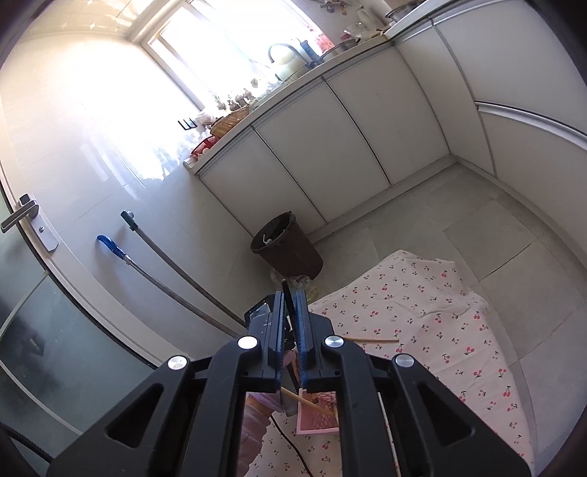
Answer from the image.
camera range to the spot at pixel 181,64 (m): 1.253
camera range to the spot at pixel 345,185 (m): 1.088
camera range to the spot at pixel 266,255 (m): 1.020
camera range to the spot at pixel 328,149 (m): 0.989
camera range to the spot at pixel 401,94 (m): 0.784
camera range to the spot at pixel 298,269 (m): 1.046
